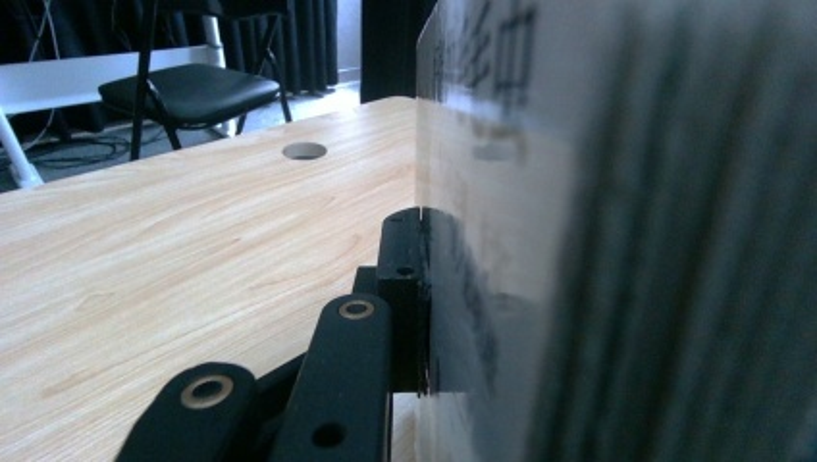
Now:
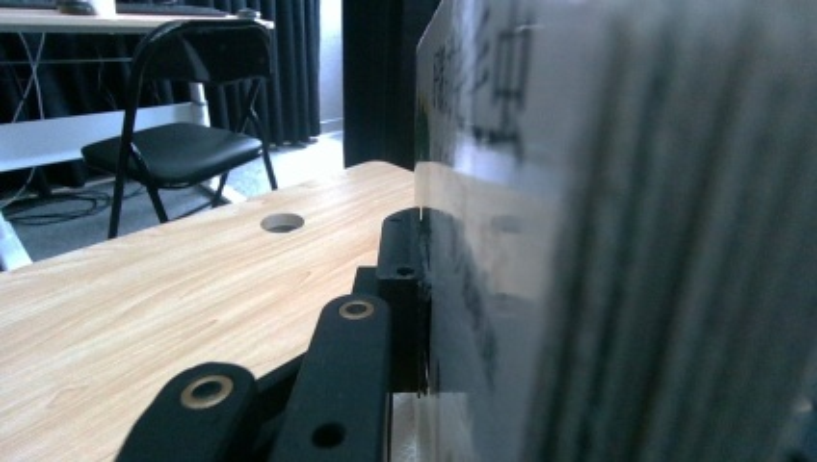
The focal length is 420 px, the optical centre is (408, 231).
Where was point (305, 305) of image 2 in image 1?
[330, 227]
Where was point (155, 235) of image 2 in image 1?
[175, 159]
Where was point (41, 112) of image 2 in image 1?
[56, 52]
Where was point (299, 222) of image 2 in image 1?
[321, 151]
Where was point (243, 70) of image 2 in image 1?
[259, 4]
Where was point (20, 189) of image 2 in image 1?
[40, 132]
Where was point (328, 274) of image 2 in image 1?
[352, 199]
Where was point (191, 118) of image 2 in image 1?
[207, 60]
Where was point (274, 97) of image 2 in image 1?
[290, 42]
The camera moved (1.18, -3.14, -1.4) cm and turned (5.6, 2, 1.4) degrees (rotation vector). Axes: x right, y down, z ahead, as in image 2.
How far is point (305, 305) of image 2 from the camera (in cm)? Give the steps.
Match in image 1: (330, 227)
Lens distortion: small
Corrected for the turn = (330, 227) rotated by (-5.6, -2, -1.4) degrees = (315, 270)
Parallax in y = 270 - 305 = -35 px
Pixels from centre = 270 - 231 = 39 px
Depth = (focal length * move down - pixels from centre * move ahead) / parallax = (420 * (-3.14) - 39 * (-1.4)) / (-35) = (-1318.8 - (-54.6)) / (-35) = -1264.2 / (-35) = 36.1 cm
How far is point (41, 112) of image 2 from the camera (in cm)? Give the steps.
Match in image 1: (56, 52)
Lens distortion: small
Corrected for the turn = (56, 52) rotated by (-5.6, -2, -1.4) degrees = (40, 103)
Parallax in y = 103 - 112 = -9 px, too small to triangulate
Estimated depth ≈ 157.7 cm
